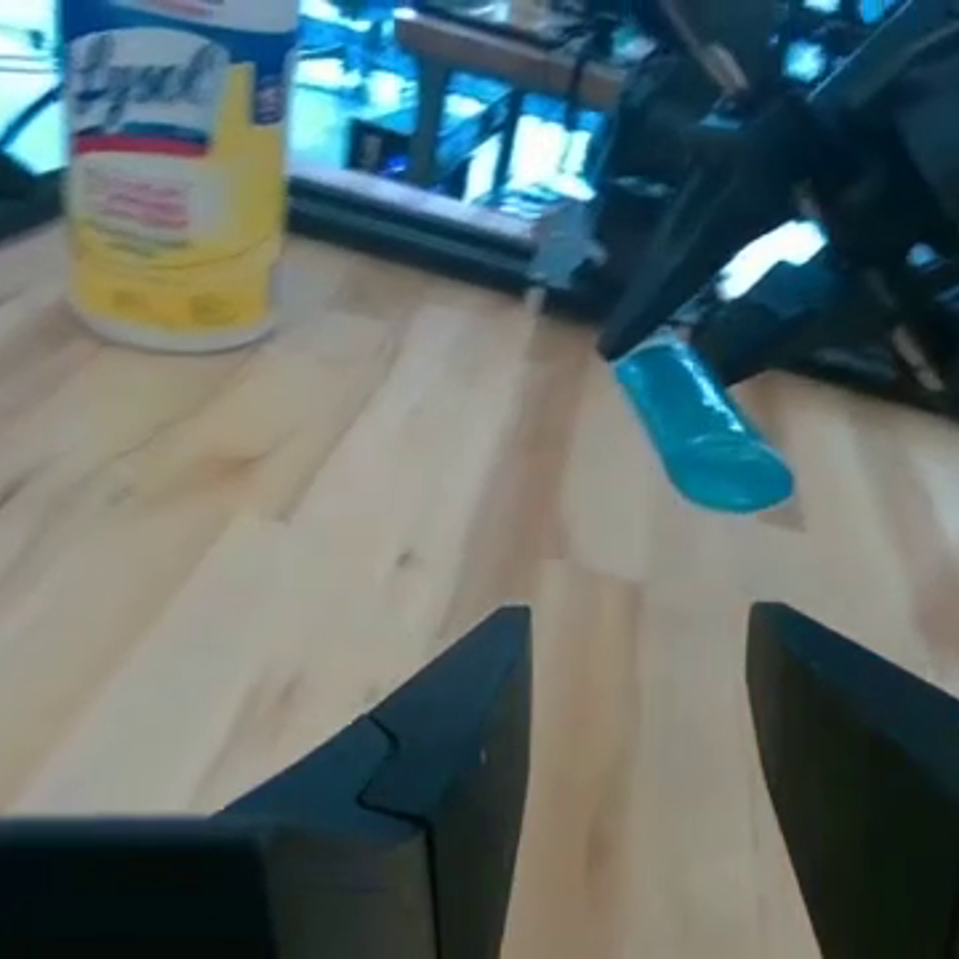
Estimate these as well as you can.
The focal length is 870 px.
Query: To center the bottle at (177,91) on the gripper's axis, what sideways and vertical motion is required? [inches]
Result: left by 7.4 in; up by 3.6 in
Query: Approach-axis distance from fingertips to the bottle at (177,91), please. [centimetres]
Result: around 32.3 cm
